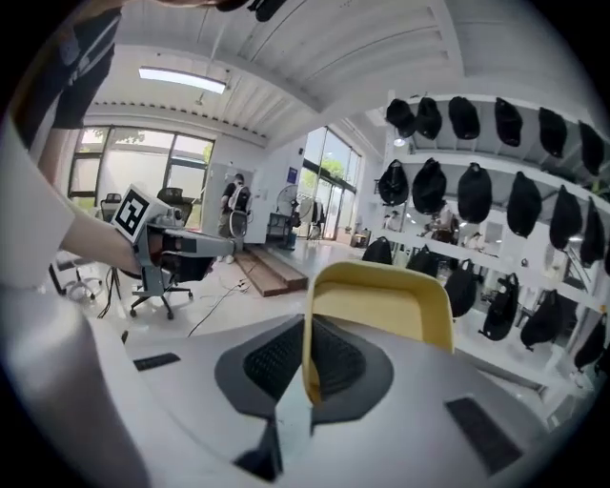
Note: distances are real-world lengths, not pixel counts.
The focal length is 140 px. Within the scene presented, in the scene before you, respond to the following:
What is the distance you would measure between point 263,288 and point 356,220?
5.20 m

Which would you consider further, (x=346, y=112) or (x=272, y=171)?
(x=272, y=171)

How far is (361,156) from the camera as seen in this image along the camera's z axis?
5526mm

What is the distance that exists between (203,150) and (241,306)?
334.3 cm

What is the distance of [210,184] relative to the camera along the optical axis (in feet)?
7.37

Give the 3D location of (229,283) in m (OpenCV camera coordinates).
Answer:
(-1.039, 0.521, 1.707)

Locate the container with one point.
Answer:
(383,303)

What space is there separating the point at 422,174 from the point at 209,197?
3.03 m

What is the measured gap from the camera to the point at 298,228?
14.999ft

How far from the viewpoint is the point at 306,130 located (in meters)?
2.09

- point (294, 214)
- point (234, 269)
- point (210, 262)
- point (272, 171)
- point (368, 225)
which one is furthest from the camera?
point (368, 225)

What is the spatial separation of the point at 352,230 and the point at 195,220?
17.170ft

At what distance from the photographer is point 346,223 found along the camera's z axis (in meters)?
5.95

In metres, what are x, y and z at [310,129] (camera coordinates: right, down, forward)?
(0.031, -1.947, 2.047)

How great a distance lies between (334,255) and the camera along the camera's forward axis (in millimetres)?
3133

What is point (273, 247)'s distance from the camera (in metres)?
2.92

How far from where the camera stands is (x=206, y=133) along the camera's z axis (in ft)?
7.11

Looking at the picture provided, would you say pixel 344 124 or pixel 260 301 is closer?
pixel 260 301
